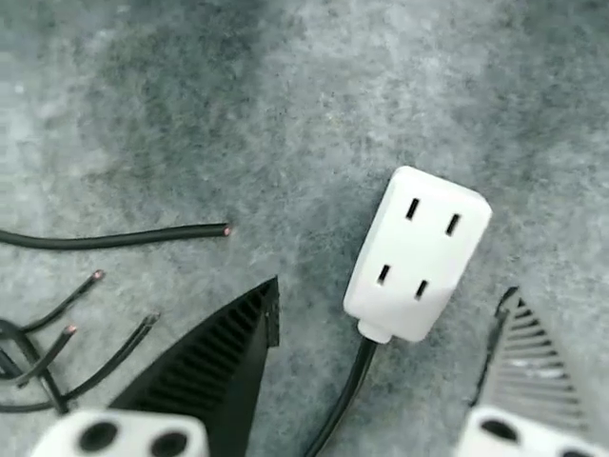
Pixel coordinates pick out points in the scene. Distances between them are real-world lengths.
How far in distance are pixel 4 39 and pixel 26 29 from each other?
0.040 ft

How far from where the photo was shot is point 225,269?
163mm

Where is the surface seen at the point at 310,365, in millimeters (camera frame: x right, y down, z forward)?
(3, 51, 162)

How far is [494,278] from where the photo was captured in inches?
5.42

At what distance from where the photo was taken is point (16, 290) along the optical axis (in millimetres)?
193

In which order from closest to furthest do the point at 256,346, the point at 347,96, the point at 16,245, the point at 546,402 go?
the point at 546,402
the point at 256,346
the point at 347,96
the point at 16,245

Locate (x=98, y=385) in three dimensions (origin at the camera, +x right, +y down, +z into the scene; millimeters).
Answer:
(-91, 69, 191)

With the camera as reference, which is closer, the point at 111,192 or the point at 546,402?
the point at 546,402

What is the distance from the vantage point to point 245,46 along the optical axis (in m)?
0.142

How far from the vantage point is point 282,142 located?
0.146 m

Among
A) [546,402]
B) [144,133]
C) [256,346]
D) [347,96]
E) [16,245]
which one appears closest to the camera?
[546,402]

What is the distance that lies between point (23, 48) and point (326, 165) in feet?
0.414

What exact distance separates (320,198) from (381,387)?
7.2 cm

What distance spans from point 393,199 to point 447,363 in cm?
6.4

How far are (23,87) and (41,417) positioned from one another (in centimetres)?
15.2

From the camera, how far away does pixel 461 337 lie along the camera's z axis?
0.474 feet

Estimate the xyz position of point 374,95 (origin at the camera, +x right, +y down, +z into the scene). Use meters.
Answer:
(0.022, -0.042, 0.136)

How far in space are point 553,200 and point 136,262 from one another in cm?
14.9

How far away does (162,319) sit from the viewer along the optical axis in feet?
0.574

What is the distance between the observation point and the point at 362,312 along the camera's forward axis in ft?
0.432

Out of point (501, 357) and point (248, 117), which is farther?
point (248, 117)

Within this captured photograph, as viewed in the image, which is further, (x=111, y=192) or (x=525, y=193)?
(x=111, y=192)

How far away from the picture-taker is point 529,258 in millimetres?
134
